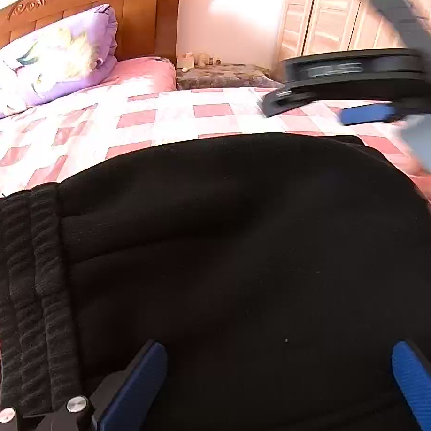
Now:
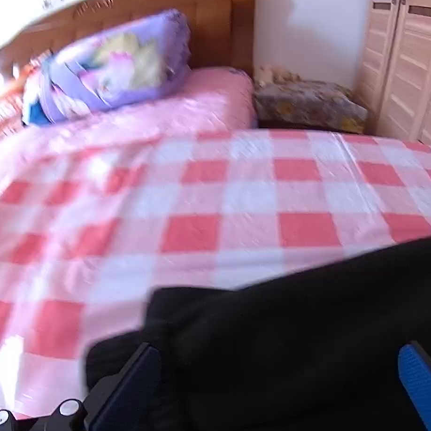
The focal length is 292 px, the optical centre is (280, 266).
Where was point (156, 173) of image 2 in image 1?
[95, 125]
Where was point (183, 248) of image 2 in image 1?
hidden
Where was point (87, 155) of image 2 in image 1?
[32, 125]
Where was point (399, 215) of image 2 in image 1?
[300, 131]
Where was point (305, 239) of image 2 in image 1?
hidden
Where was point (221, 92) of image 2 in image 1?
[147, 77]
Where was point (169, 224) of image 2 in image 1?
[109, 152]
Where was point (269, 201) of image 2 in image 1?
[191, 130]
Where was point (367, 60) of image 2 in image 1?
[285, 40]
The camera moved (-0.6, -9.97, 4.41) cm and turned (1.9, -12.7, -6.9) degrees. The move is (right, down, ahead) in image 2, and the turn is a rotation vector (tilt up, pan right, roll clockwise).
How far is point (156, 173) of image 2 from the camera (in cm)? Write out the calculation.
In image 1: (95, 125)
Lens distortion: too large to triangulate
Estimated depth ≈ 33.0 cm
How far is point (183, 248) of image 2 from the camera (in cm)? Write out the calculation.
In image 1: hidden, so can't triangulate
Estimated depth ≈ 25.2 cm
